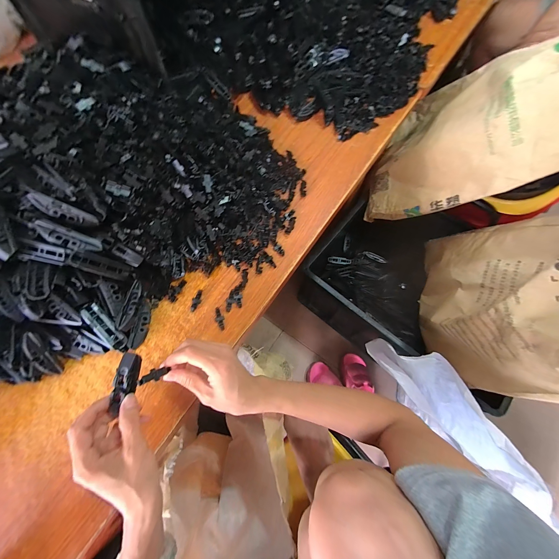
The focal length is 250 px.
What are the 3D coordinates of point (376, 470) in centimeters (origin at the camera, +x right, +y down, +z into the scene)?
(8.7, 17.1, 22.7)

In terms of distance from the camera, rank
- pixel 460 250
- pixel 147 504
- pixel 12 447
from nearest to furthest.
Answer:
pixel 147 504 < pixel 12 447 < pixel 460 250

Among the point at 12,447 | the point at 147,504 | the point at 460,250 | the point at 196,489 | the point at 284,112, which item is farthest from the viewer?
the point at 460,250

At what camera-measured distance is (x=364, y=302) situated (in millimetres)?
775

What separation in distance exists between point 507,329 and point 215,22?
2.899 feet

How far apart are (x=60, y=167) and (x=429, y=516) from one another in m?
0.490

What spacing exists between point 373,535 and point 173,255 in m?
0.385

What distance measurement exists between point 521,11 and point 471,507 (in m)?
1.416

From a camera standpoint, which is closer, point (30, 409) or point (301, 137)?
point (30, 409)

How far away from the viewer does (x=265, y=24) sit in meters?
0.591

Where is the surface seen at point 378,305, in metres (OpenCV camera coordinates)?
(0.303, 0.080, 0.780)

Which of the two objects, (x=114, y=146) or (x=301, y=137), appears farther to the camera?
(x=301, y=137)

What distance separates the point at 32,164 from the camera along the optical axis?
0.315m

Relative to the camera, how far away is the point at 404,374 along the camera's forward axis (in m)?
0.645

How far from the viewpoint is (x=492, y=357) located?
52.9 centimetres

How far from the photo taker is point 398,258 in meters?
0.814

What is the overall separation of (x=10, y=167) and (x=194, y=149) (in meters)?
0.227

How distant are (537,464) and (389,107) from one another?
131.7 cm

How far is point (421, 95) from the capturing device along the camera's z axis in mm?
558

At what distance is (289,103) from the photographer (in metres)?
0.536

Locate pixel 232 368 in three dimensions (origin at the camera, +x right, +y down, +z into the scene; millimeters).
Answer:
(-54, 100, 287)

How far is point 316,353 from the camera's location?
0.954 meters

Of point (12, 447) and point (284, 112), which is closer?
point (12, 447)
